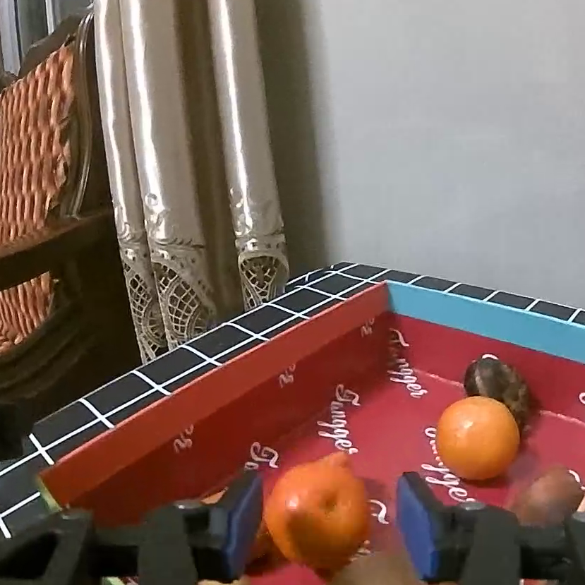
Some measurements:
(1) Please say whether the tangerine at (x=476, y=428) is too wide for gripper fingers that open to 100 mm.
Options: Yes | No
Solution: No
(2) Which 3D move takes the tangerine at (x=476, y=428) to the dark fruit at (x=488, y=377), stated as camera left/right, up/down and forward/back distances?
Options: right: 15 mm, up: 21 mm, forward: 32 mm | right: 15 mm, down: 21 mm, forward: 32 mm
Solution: right: 15 mm, up: 21 mm, forward: 32 mm
